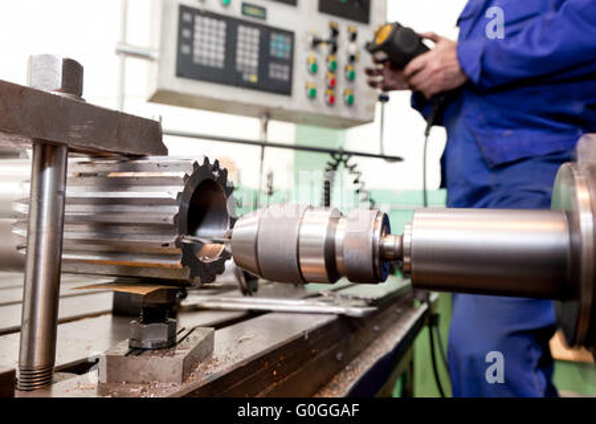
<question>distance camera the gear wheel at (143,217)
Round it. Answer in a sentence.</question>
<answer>That's 39 centimetres.</answer>
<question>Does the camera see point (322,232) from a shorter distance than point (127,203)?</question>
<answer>Yes</answer>
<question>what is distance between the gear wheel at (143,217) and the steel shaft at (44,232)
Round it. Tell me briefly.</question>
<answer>Roughly 7 centimetres in a straight line.</answer>
